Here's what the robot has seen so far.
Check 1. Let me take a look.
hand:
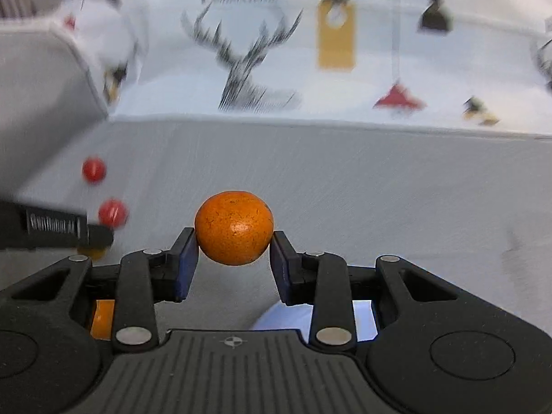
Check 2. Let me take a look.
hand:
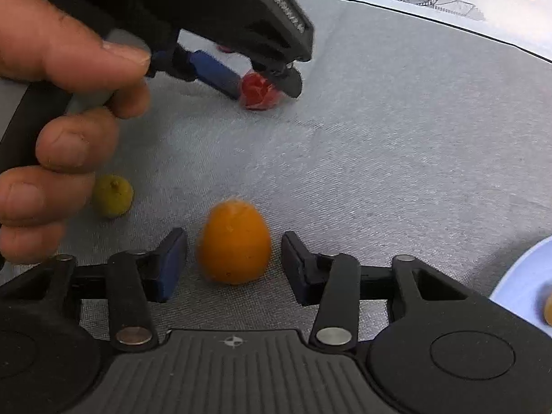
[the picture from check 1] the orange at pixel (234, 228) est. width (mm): 33
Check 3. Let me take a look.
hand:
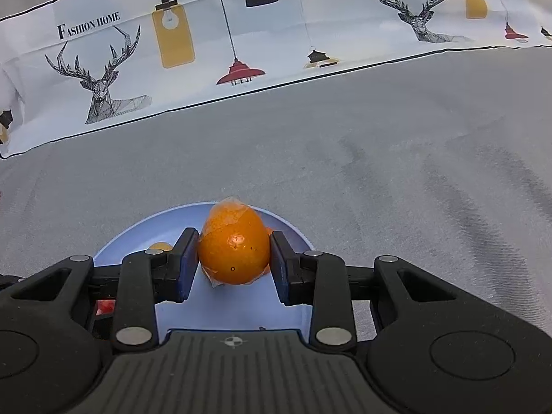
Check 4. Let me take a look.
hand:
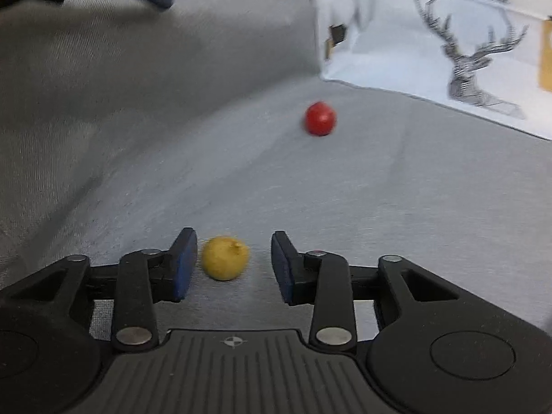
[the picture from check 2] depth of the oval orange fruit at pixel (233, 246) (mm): 131
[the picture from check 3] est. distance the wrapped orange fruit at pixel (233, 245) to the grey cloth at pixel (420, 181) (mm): 237
